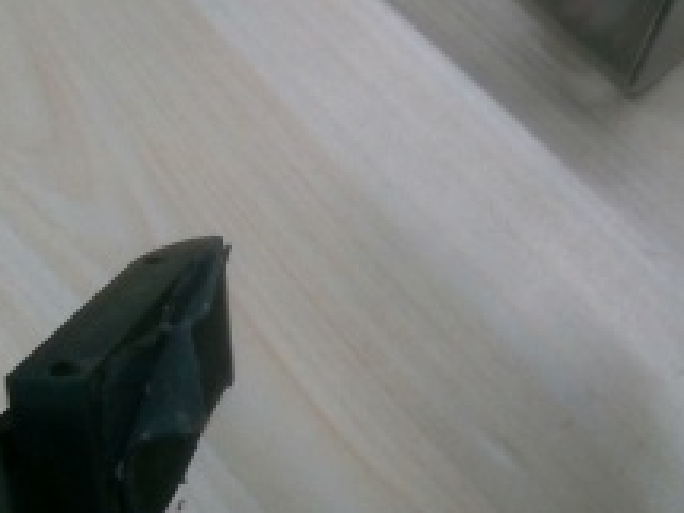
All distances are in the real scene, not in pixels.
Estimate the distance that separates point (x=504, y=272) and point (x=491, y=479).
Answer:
3.9cm
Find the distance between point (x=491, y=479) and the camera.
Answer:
12.7cm
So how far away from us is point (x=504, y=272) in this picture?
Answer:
13.7cm
